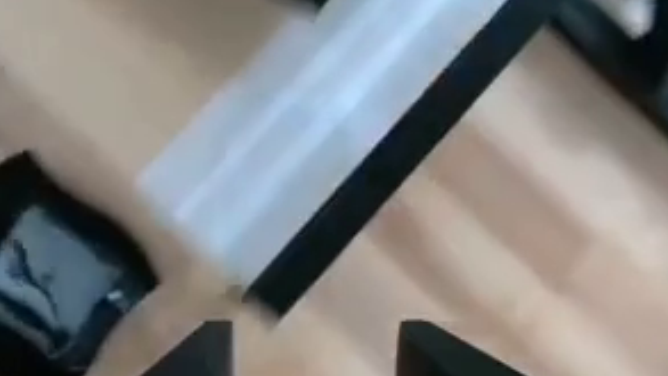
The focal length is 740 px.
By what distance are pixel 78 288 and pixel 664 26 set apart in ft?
0.95

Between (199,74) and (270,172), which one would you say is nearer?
(270,172)

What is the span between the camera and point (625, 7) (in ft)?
1.20

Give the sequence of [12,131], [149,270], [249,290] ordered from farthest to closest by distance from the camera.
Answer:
[12,131]
[149,270]
[249,290]

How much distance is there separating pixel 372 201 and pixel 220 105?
0.169 ft

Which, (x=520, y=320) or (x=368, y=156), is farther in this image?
(x=520, y=320)

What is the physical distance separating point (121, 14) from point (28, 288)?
141 mm

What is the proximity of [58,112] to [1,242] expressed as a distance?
0.246 ft

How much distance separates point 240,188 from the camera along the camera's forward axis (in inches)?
8.23

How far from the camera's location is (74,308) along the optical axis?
30.1 cm

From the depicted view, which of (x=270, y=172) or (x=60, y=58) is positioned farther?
(x=60, y=58)

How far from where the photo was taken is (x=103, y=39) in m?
0.35

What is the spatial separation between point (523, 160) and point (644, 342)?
0.11m

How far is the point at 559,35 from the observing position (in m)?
0.38

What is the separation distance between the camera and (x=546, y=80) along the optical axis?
38.2 cm

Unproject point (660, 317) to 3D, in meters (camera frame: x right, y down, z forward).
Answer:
(0.159, 0.065, 0.379)

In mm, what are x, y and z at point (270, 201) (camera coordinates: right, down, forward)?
(-19, 4, 210)

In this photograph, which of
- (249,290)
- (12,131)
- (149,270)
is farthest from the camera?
(12,131)

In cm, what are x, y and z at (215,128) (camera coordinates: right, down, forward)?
(-3.4, -1.7, 21.0)

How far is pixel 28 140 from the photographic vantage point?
341 mm

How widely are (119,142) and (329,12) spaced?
0.548ft

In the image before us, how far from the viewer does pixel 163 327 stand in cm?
34.1

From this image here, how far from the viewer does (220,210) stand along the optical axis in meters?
0.21
